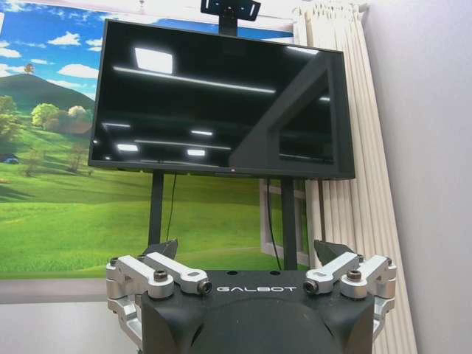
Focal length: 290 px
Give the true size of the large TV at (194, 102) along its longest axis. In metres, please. It comes to about 0.944 m.
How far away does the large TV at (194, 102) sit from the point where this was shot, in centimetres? Around 103.8 cm.
